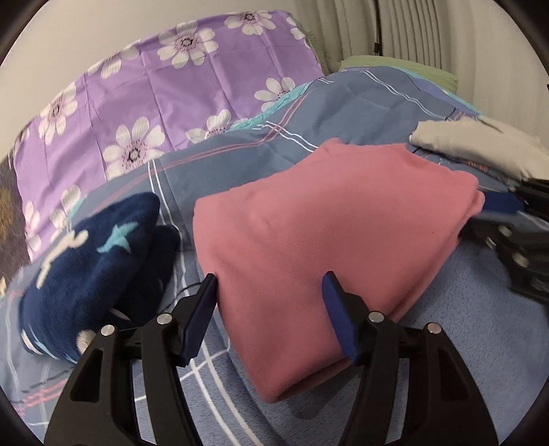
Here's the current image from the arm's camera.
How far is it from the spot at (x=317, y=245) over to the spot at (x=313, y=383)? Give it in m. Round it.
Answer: about 0.08 meters
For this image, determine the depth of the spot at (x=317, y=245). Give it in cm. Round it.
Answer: about 13 centimeters
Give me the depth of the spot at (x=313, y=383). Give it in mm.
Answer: about 78 millimeters
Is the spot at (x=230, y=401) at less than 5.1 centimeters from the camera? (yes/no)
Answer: no
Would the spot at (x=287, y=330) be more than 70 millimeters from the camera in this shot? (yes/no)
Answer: yes
